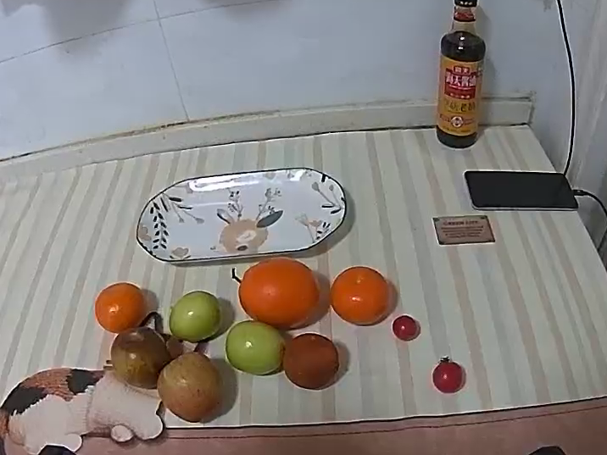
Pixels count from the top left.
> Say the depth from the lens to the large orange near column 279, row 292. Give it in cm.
53.6 centimetres
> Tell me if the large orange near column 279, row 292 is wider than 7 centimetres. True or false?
true
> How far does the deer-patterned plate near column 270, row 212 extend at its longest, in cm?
27.6 centimetres
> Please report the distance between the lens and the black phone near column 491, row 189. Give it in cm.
66.9 centimetres
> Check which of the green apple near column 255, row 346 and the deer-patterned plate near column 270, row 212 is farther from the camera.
the deer-patterned plate
